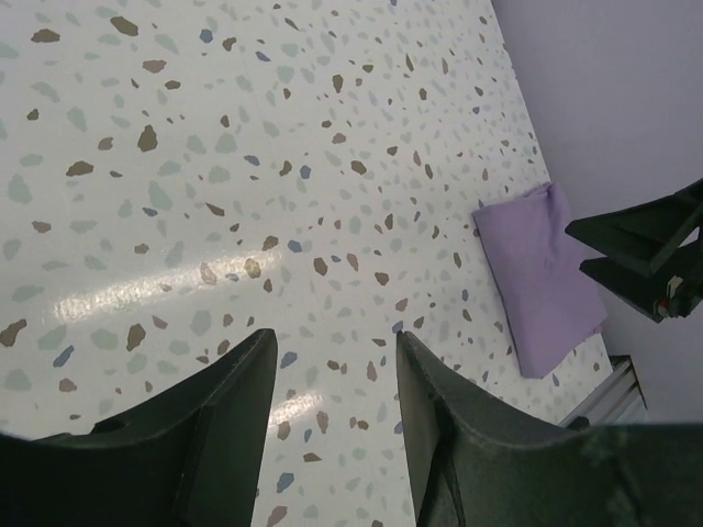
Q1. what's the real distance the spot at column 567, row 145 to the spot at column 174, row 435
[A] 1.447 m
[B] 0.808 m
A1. B

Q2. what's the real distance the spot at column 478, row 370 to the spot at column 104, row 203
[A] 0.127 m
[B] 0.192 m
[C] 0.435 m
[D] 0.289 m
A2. C

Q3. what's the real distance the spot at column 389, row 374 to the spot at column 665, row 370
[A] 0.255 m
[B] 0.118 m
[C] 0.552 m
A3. C

